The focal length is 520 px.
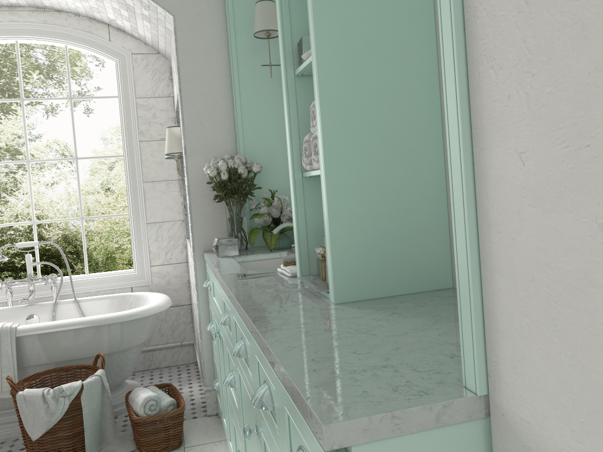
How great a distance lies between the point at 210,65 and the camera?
11.7ft

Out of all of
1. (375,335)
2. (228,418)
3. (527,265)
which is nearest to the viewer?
(527,265)

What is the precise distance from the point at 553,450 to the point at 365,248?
3.29 feet

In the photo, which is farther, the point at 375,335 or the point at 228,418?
the point at 228,418

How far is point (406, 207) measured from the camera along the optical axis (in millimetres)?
1781

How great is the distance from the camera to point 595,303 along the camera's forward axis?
0.68 meters

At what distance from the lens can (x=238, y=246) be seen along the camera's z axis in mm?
3352

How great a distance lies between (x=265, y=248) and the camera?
3.48 metres

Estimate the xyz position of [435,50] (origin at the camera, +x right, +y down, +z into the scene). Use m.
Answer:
(0.46, -0.53, 1.80)

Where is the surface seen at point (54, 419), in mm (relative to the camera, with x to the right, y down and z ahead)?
(-1360, 1186, 2873)

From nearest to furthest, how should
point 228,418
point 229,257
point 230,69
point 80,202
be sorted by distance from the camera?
1. point 228,418
2. point 229,257
3. point 230,69
4. point 80,202

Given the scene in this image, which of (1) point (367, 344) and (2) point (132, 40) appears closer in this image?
(1) point (367, 344)

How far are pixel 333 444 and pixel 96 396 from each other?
8.85 feet

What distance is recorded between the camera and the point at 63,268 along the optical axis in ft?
30.1

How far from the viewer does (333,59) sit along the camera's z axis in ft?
5.60

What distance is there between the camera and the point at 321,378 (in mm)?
1077

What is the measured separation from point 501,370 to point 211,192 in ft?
9.47

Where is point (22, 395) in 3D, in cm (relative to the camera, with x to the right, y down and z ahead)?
(-157, 108, 294)

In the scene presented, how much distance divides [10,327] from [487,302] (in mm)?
3359

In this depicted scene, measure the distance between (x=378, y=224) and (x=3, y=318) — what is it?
3.60 m

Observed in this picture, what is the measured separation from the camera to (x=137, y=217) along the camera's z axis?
182 inches

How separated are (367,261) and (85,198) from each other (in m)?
8.55
